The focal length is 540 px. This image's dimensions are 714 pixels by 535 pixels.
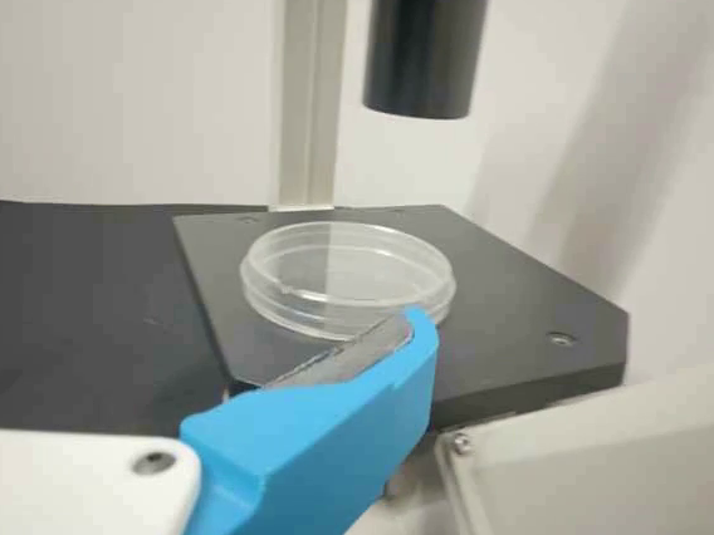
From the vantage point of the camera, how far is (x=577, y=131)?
0.383 meters

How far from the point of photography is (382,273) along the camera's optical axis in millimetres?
234

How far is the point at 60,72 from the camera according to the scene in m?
0.789

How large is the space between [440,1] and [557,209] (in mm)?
252

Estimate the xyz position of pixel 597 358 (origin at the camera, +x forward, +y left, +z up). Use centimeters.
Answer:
(20.1, -8.7, -3.3)

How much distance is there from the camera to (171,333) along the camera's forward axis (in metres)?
0.541

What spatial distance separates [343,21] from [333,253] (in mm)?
166

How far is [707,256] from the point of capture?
292 millimetres

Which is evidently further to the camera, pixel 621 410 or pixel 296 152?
pixel 296 152

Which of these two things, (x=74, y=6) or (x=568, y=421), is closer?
(x=568, y=421)

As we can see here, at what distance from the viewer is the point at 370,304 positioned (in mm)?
198

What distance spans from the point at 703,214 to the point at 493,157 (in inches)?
9.01

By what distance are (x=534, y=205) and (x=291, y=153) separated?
0.204 meters

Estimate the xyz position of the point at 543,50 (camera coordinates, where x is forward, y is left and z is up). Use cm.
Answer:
(41.5, -14.1, 16.4)

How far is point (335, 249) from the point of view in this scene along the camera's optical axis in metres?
0.255

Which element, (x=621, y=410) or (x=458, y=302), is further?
(x=458, y=302)

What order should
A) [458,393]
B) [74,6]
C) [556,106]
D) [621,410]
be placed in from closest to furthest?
[621,410] → [458,393] → [556,106] → [74,6]

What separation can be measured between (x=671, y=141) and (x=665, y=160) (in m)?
0.011

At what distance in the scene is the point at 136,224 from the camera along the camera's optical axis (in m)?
0.792

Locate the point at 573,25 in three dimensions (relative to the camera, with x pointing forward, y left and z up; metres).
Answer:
(0.380, -0.149, 0.167)

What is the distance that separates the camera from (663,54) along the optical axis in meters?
0.307

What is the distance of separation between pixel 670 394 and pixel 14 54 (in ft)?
2.978

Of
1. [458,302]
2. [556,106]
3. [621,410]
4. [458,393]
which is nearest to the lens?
[621,410]
